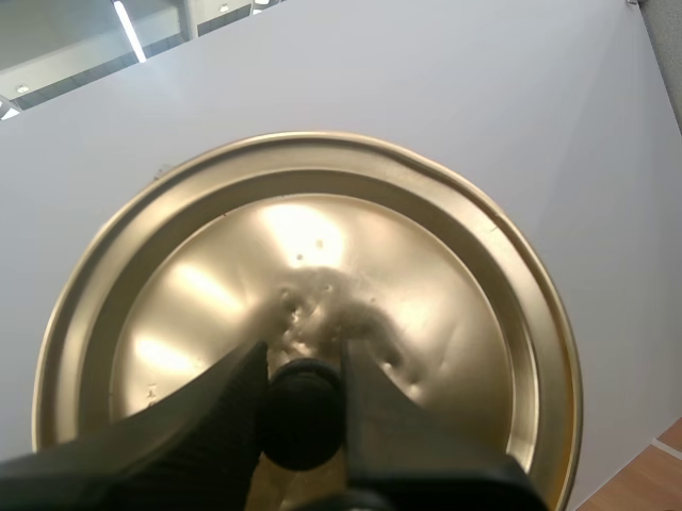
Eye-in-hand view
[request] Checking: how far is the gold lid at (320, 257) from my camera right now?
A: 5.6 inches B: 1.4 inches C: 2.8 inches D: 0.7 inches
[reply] A: 5.6 inches
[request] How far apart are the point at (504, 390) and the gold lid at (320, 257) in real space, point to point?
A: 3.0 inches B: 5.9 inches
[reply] A: 3.0 inches
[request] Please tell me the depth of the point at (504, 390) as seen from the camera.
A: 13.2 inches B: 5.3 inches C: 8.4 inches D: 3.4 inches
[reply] B: 5.3 inches
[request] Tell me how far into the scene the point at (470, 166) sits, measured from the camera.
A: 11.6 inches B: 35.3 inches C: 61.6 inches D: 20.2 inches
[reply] D: 20.2 inches
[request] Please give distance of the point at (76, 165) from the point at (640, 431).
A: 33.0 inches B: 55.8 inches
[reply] A: 33.0 inches
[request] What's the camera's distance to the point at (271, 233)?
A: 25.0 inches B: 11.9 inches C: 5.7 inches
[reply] C: 5.7 inches
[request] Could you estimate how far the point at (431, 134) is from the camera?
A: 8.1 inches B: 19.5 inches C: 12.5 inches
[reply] B: 19.5 inches
